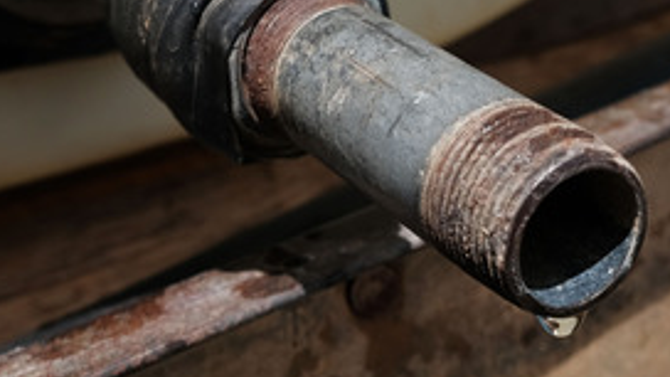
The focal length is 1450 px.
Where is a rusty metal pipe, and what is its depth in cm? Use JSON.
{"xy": [392, 117], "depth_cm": 28.8}
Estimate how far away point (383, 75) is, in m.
0.293
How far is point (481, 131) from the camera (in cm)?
27.3
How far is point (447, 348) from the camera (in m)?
0.450
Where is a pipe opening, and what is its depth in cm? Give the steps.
Location: (582, 240)
Opposite edges: (538, 304), (626, 173)
Span in the image = √((626 − 538)² + (304 − 173)²) = 158 px
Actual span ≈ 3.2 cm
Depth = focal length × actual span ÷ span in the image = 1450 × 3.2 ÷ 158 = 29.4 cm
